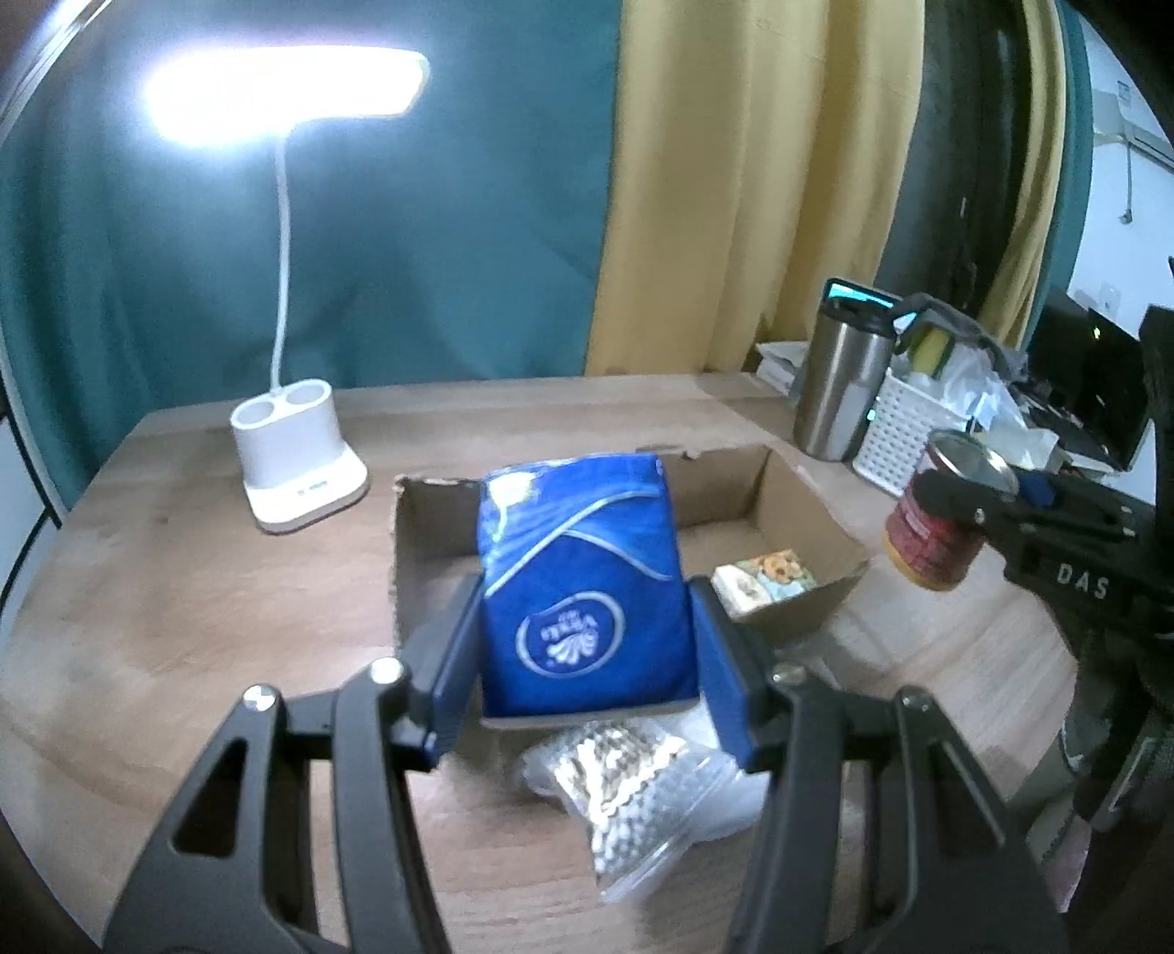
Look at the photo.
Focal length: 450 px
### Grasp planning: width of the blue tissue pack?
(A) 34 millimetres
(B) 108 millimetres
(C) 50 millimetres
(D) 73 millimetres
(C)

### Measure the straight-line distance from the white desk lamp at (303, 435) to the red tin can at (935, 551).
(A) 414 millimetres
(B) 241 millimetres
(A)

